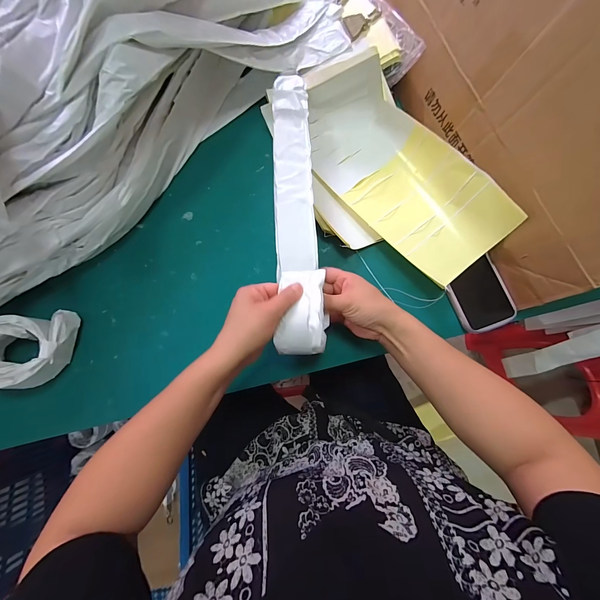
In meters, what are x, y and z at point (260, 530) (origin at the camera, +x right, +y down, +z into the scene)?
(-0.031, 0.179, 0.222)

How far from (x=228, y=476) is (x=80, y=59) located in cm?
57.8

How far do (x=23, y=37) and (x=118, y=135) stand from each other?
127mm

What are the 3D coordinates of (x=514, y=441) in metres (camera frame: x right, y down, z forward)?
(0.210, 0.138, 0.280)

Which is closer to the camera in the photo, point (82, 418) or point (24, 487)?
point (82, 418)

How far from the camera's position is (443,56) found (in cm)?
41.9

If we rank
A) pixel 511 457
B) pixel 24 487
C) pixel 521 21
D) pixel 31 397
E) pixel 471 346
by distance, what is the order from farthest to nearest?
pixel 471 346
pixel 24 487
pixel 31 397
pixel 521 21
pixel 511 457

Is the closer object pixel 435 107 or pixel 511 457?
pixel 511 457

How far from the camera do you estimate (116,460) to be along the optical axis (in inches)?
10.26

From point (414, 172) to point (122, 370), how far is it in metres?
0.52

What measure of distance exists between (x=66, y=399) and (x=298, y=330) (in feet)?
1.12

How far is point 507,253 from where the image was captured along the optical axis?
1.341 feet

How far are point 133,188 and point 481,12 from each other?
1.676 ft

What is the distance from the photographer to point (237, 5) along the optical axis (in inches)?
17.50

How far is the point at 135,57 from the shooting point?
345 mm

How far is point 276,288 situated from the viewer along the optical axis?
0.34 metres

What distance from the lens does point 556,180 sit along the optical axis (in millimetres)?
333

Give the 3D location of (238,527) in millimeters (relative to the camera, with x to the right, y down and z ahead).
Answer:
(-50, 186, 234)

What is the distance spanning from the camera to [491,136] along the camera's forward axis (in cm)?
38.4

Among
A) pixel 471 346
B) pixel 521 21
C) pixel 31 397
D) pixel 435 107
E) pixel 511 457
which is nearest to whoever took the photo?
pixel 511 457

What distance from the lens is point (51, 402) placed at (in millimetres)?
392

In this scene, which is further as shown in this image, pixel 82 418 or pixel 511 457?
pixel 82 418

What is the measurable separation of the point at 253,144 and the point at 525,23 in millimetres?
374
